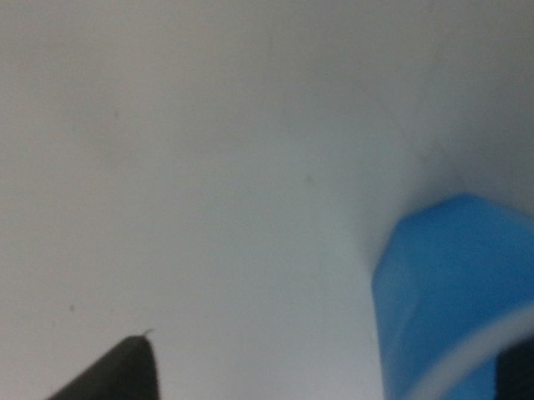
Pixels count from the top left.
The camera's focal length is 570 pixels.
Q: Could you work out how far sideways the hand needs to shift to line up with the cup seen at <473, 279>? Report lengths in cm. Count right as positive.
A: 3.7
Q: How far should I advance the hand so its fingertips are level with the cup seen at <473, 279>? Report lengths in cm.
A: 3.2
